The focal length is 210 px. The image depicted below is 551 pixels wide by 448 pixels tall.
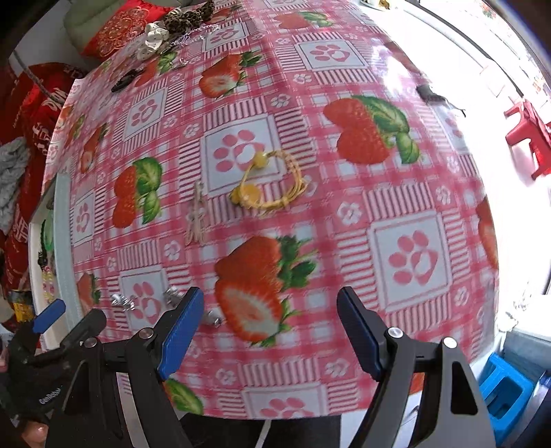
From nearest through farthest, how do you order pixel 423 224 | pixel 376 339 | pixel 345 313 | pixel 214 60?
pixel 376 339 → pixel 345 313 → pixel 423 224 → pixel 214 60

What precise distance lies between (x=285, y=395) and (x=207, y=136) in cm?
25.6

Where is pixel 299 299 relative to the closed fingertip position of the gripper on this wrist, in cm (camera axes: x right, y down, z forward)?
(2.1, 1.3, 2.7)

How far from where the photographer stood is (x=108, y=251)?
201mm

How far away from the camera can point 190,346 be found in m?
0.17

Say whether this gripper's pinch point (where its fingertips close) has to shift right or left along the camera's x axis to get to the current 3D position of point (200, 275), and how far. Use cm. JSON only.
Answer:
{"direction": "left", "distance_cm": 6.1}

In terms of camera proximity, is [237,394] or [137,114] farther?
[137,114]

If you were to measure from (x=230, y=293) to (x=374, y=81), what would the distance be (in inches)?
10.28

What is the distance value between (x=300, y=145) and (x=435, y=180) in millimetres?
130

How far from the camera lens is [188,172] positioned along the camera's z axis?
0.621 ft

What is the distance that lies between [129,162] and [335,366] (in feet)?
1.02

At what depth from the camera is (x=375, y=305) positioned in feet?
0.47

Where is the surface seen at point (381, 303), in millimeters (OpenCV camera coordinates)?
(88, 54, 143)

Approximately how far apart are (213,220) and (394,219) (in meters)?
0.15

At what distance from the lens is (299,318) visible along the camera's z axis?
0.15 meters

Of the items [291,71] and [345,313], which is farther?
[291,71]

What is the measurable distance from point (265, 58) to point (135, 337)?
0.948ft

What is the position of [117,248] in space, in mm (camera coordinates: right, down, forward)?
(-174, 15, 198)

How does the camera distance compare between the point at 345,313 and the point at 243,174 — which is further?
the point at 243,174

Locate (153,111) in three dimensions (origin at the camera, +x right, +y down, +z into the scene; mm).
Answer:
(-155, -165, 215)

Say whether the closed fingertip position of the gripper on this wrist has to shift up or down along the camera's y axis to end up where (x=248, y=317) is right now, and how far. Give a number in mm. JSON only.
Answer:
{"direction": "down", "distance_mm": 30}

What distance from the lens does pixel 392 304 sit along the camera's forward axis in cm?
14.2

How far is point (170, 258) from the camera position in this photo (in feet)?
0.60

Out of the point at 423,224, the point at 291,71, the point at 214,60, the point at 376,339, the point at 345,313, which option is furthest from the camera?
the point at 214,60

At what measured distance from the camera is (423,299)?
13.6 centimetres

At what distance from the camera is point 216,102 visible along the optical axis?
19.4 centimetres

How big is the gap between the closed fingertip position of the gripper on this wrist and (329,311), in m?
0.05
